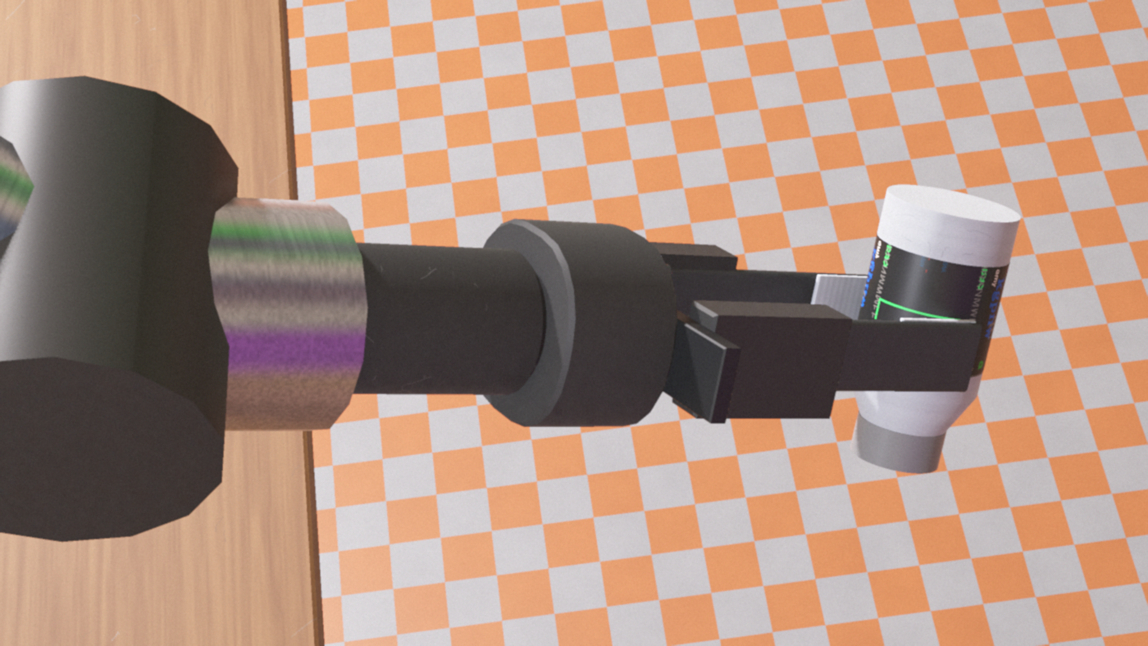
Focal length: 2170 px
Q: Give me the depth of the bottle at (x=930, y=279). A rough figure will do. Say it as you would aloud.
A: Sixty-nine centimetres
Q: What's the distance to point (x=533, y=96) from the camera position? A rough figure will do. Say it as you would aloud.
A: Two hundred forty-two centimetres
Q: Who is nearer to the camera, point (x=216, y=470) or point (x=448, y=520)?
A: Point (x=216, y=470)
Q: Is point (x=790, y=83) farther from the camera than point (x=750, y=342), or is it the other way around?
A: Point (x=790, y=83)
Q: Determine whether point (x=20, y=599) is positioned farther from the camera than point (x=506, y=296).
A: Yep
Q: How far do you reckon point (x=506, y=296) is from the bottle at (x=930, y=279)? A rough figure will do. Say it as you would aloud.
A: Fifteen centimetres
